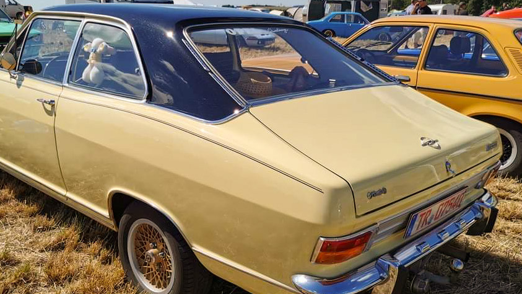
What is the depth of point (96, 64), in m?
2.787
